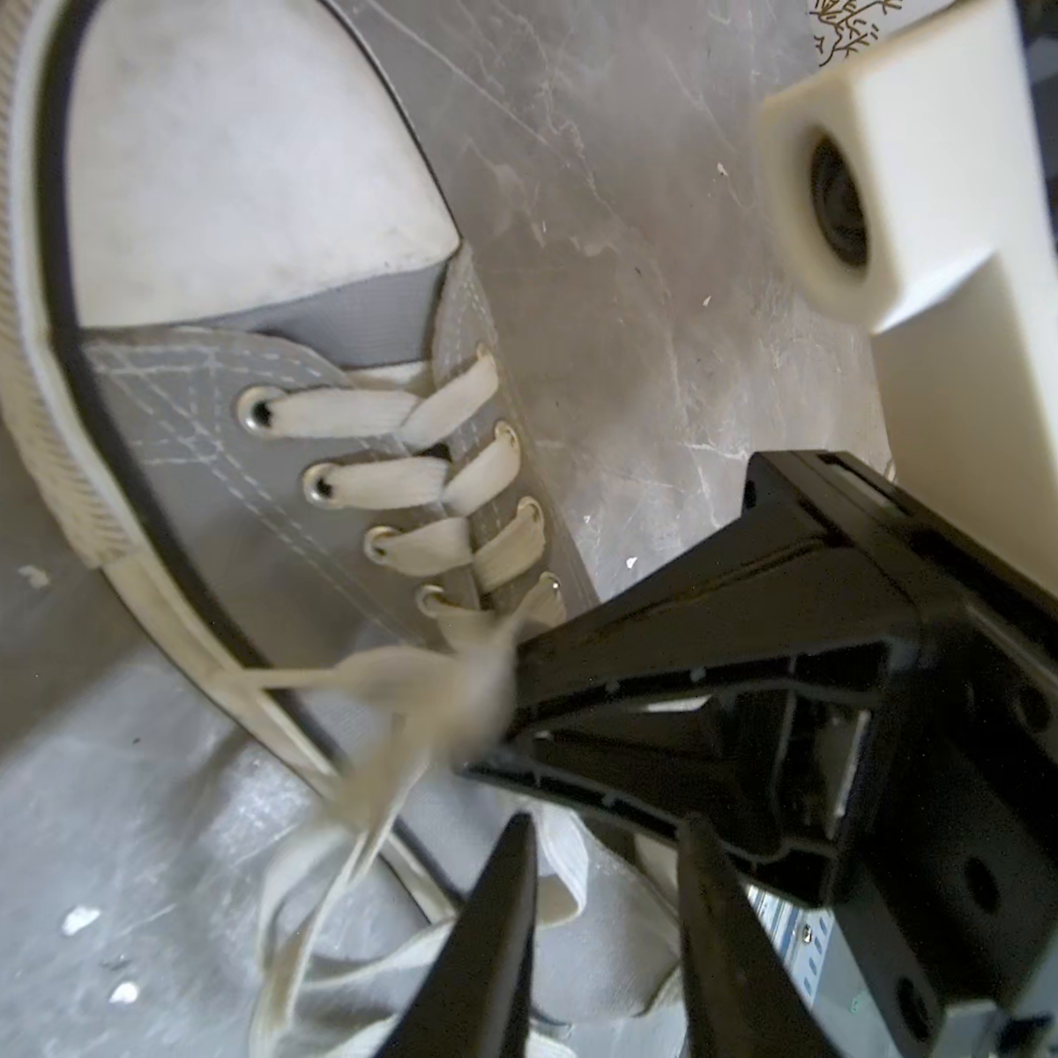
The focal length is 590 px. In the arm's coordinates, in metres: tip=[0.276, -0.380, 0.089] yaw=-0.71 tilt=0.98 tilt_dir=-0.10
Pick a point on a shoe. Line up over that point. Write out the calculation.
Shoe: at (261, 439)
Spot straight below the gripper: (497, 802)
Gap right in the picture: about -0.033 m
Gap up in the picture: about 0.064 m
Picture right, in the arm's axes = (cos(yaw), sin(yaw)) = (cos(-0.71), sin(-0.71)) = (0.758, -0.652)
Picture up, in the arm's axes = (-sin(yaw), cos(yaw)) = (0.652, 0.758)
Move = gap right * picture right + gap up * picture up = -0.033 * (0.758, -0.652) + 0.064 * (0.652, 0.758) = (0.017, 0.070) m
Goal = tip + move = (0.276, -0.380) + (0.017, 0.070) = (0.293, -0.310) m
Distance to move = sqrt(0.017^2 + 0.070^2) = 0.072 m
Lined up already (within 0.02 m)? 0.072 >= 0.02, so no
